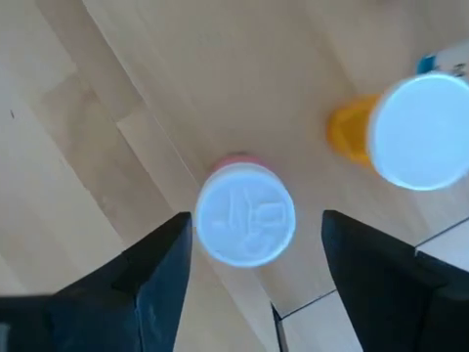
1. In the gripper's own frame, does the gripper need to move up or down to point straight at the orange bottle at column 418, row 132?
up
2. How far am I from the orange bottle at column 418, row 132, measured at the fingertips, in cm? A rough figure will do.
7 centimeters
